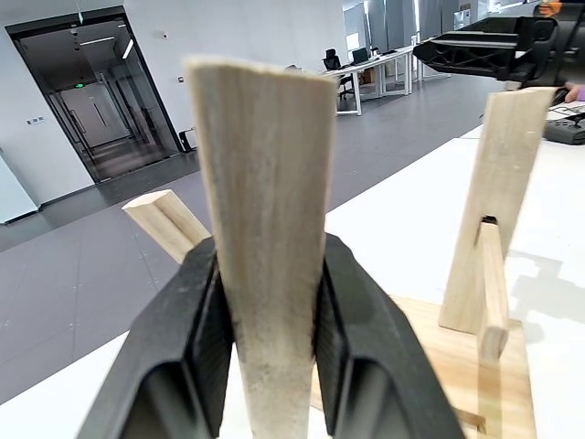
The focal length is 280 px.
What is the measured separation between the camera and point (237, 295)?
65mm

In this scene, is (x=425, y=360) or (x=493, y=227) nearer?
(x=425, y=360)

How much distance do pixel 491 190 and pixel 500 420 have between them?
0.553 feet

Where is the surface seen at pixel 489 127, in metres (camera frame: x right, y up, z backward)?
(0.129, 0.068, -0.180)

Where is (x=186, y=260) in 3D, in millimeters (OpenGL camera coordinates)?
(-26, -7, -69)

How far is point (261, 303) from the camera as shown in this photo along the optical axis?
66mm

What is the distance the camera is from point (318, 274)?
0.212 ft

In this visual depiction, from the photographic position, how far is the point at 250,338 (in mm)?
72

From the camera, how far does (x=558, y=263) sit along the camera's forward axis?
0.337 m

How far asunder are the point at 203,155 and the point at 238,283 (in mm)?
29

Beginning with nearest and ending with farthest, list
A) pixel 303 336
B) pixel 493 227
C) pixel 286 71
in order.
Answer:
pixel 286 71
pixel 303 336
pixel 493 227

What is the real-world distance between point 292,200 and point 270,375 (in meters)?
0.053

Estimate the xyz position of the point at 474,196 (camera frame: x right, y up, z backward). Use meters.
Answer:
(0.133, 0.026, -0.201)

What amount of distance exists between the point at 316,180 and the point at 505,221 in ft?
0.679

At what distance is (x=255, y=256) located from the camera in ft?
0.199

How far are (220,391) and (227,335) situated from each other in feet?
0.042

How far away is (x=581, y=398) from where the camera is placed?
0.695 feet

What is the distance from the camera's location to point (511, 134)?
17.7 cm

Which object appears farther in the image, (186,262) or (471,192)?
(471,192)

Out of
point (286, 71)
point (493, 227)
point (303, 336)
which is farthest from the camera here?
point (493, 227)

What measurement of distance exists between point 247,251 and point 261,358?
3.4cm

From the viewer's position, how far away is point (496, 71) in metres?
0.224
